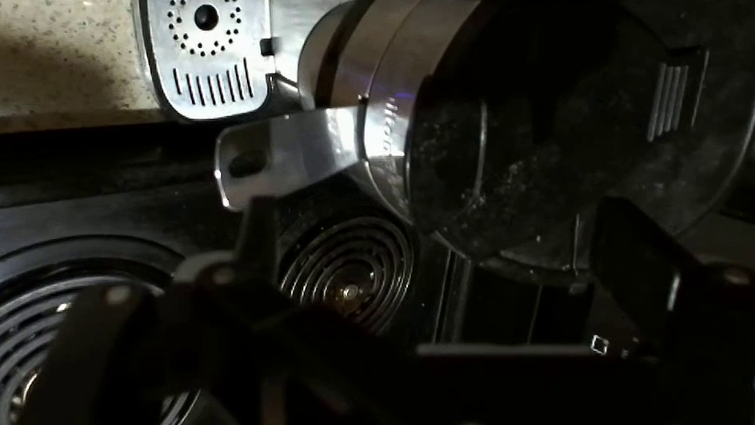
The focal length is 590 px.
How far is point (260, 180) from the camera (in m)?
0.18
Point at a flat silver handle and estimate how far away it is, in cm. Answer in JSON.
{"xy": [306, 151], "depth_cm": 18.8}
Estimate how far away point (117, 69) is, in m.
0.42
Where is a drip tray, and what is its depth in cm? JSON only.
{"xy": [206, 54], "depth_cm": 44.3}
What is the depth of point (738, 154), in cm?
25.9
